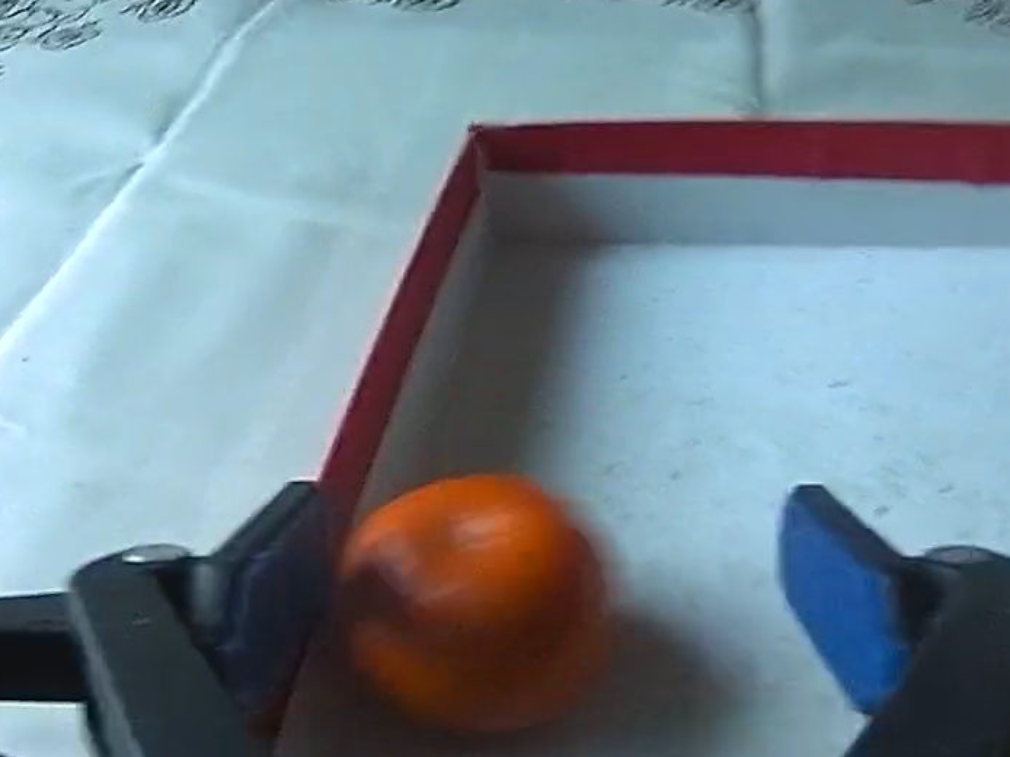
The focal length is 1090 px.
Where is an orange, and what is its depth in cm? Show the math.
Location: (476, 601)
Opposite edges: (337, 620), (611, 594)
Size in pixels = √((611 − 337)² + (620 − 594)²) = 275 px
Actual size ≈ 4.3 cm
Depth = focal length × actual size / size in pixels = 1090 × 4.3 / 275 = 17.0 cm
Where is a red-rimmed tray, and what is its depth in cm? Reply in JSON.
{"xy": [952, 159], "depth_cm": 26.4}
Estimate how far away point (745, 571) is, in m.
0.196
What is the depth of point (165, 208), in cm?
31.6
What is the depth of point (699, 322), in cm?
25.6
